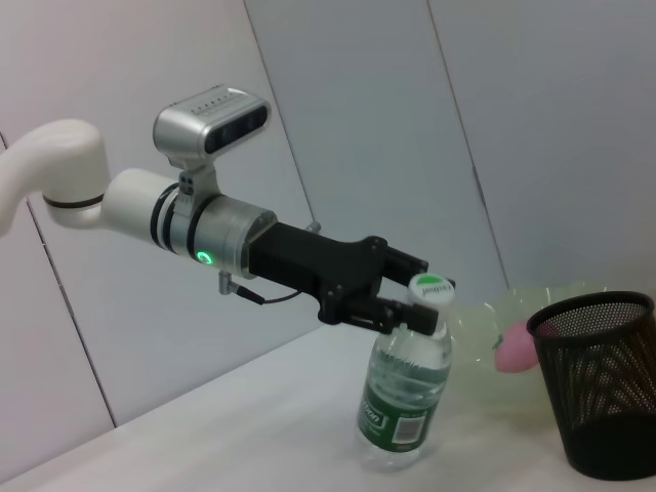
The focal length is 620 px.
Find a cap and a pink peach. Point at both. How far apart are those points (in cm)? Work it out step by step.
Cap: at (433, 290), depth ≈ 43.9 cm
Pink peach: at (515, 350), depth ≈ 56.2 cm
Offset in the image plane ≈ 11.2 cm
Depth offset = 56.2 − 43.9 = 12.3 cm
Straight-line distance = √(offset in the image plane² + depth offset²) = √(11.2² + 12.3²) = 16.6 cm
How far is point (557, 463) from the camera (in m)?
0.453
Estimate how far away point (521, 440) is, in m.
0.502
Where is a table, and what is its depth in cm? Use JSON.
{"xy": [333, 433], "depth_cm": 62.9}
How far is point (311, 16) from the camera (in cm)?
88.2
